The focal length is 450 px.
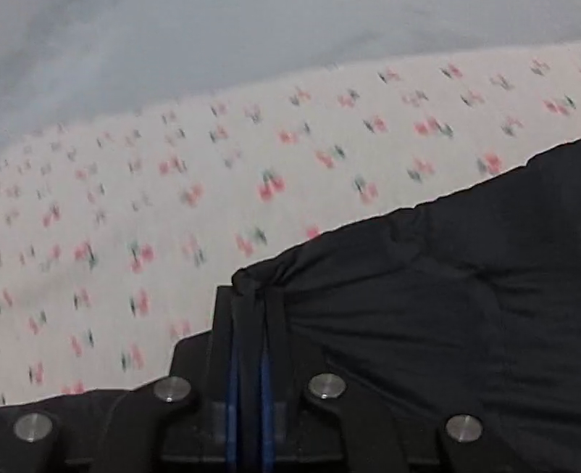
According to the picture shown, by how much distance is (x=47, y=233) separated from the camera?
9.74 inches

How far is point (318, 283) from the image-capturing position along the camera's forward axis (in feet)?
0.52

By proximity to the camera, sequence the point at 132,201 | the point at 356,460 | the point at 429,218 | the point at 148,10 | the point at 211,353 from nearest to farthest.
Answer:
the point at 356,460, the point at 211,353, the point at 429,218, the point at 132,201, the point at 148,10

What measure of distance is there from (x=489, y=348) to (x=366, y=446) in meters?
0.08

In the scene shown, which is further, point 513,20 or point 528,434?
point 513,20

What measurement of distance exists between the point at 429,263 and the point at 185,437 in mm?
110

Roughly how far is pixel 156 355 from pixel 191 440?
10.7 cm

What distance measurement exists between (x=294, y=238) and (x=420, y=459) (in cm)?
12.6

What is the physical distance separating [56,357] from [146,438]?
14.7cm

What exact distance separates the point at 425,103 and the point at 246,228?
11.2 centimetres

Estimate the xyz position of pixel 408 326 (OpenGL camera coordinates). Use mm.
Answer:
(40, -31, -145)

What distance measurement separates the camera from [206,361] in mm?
94

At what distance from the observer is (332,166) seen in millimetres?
209

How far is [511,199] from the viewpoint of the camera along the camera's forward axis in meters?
0.16

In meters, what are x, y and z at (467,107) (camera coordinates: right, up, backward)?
(0.091, 0.063, -0.208)

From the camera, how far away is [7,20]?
1.21m

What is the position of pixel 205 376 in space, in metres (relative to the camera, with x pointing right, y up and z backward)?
(-0.017, -0.029, -0.088)

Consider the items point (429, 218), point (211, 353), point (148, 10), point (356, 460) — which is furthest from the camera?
point (148, 10)

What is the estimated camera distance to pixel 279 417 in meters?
0.08

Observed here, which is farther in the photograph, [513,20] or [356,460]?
[513,20]

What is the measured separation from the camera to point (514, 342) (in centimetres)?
13.3

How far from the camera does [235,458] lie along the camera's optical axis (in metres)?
0.07

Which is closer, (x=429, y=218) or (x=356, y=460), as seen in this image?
(x=356, y=460)
